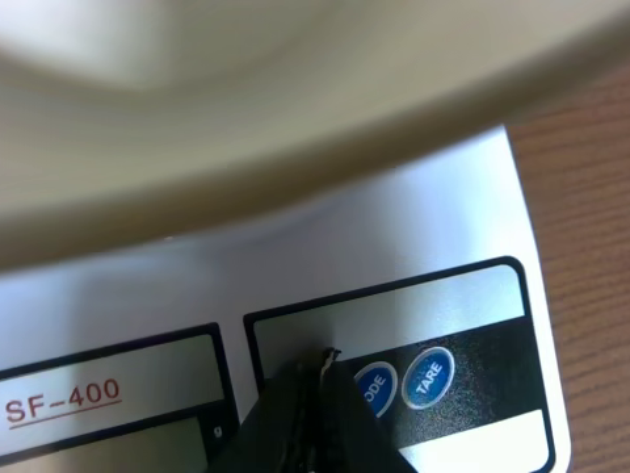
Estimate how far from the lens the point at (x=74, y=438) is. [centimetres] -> roughly 8.9cm
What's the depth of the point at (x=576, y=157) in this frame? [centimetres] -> roughly 13.2cm
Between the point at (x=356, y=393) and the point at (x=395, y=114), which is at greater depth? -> the point at (x=395, y=114)
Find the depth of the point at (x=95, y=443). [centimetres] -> roughly 8.9cm
